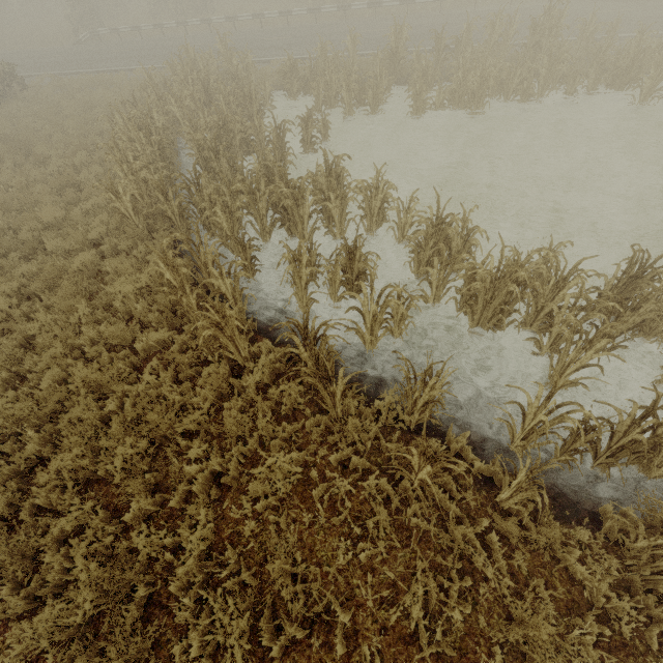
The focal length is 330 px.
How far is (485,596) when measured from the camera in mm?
3729

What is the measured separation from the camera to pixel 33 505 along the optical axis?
16.3 feet

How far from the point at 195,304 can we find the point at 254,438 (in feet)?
9.51

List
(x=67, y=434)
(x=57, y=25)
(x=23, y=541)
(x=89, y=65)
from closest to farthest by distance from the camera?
(x=23, y=541)
(x=67, y=434)
(x=89, y=65)
(x=57, y=25)

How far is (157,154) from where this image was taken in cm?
945

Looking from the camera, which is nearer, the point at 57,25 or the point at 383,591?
the point at 383,591

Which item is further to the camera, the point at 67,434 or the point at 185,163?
the point at 185,163

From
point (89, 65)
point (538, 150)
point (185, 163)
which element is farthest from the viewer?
point (89, 65)

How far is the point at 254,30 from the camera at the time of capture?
22750mm

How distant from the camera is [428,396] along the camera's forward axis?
4.41 meters

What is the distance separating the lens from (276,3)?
27.7 metres

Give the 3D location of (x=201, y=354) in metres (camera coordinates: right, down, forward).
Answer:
(-2.39, 0.43, 6.10)

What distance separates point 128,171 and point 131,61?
18.7m

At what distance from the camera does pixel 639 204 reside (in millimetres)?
8742

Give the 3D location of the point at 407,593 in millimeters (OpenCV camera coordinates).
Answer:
(902, 3098, 3926)

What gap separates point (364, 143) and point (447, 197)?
15.6 ft

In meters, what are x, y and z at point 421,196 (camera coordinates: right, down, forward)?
(2.72, -4.10, 10.05)

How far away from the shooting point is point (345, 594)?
3807mm

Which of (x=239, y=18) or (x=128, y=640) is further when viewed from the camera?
(x=239, y=18)

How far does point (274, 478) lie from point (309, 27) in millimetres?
27362

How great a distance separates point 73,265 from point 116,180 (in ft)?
8.17

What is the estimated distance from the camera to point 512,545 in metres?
4.10

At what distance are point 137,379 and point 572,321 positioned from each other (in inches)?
281
